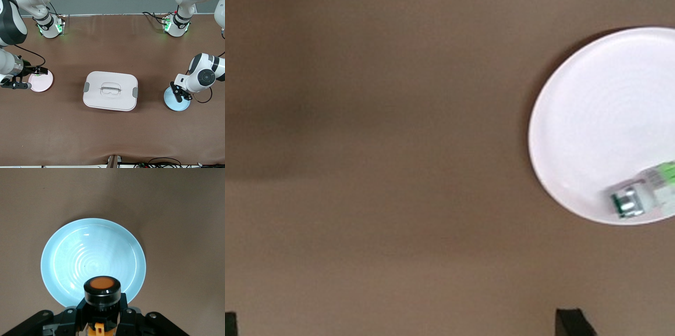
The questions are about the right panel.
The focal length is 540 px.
Q: Give me the fingertip distance to the green-and-silver small component located at column 660, row 186.
[1] 28.5 in
[2] 7.2 in
[3] 14.3 in
[4] 56.7 in
A: [3] 14.3 in
Q: how far is the pink plate located at column 640, row 109 in front of gripper along the direction its pointing
[1] 12.2 in
[2] 6.1 in
A: [1] 12.2 in
Q: How far do I need to slide sideways to line up with the pink plate located at column 640, row 109?
[1] right: 7.7 in
[2] left: 7.7 in
A: [1] right: 7.7 in
Q: To aim straight at the pink plate located at column 640, row 109, how far up or down in the gripper frame should the gripper travel?
[1] down: 1.5 in
[2] up: 1.5 in
A: [2] up: 1.5 in
